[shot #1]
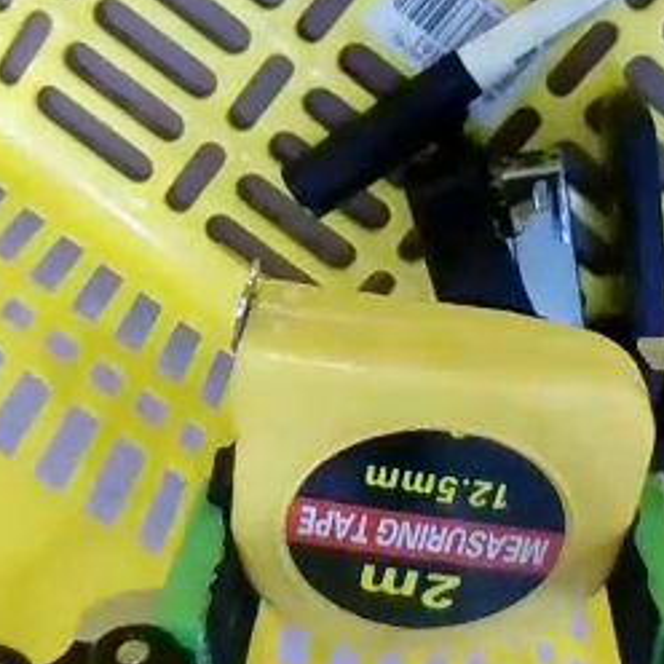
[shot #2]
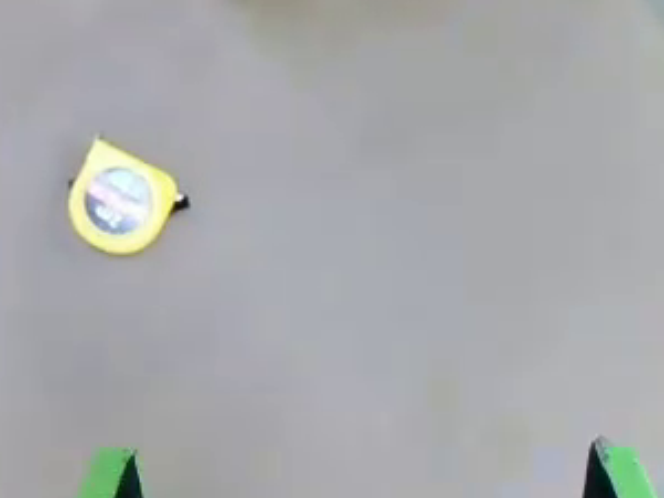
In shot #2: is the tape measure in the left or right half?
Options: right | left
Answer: left
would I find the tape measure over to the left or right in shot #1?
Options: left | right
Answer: right
